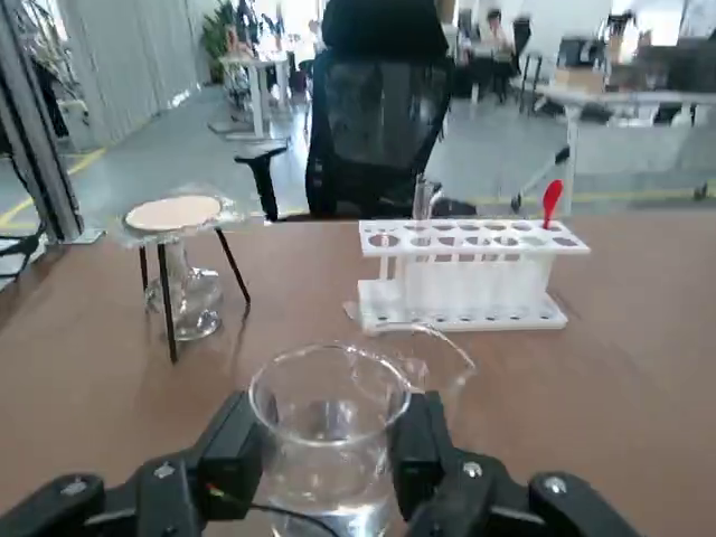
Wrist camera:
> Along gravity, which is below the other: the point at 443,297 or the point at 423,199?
It's the point at 443,297.
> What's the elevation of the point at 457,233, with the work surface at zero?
Its height is 9.6 cm.
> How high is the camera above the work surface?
It's 28.6 cm up.
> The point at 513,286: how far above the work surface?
Its height is 4.0 cm.
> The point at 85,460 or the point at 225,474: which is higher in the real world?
It's the point at 225,474.
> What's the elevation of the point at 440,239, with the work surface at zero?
Its height is 9.6 cm.
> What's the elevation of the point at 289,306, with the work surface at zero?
Its height is 0.0 cm.
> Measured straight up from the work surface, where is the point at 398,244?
It's 9.6 cm up.
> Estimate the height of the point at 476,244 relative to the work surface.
It's 9.7 cm up.
